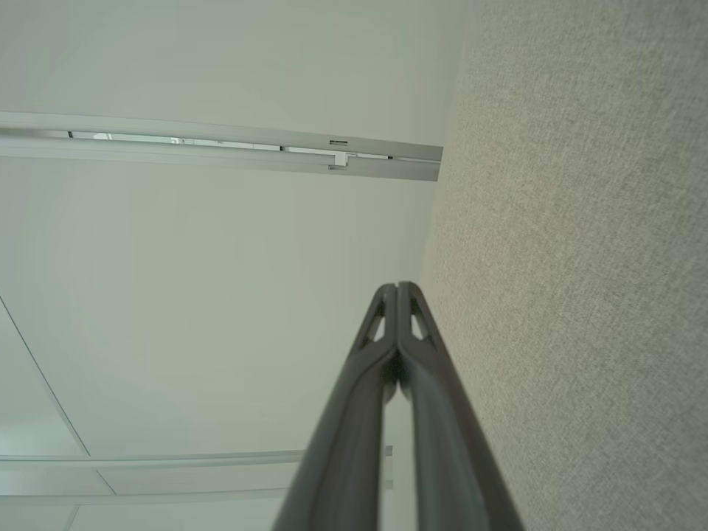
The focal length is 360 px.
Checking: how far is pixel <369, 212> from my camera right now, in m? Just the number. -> 0.724
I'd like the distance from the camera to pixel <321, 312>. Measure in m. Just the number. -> 0.830
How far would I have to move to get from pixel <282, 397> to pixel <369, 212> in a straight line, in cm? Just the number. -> 54.6
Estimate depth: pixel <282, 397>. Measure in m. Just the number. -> 0.951
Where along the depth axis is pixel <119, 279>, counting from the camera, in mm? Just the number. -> 757
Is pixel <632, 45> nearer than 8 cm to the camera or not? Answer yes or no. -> no
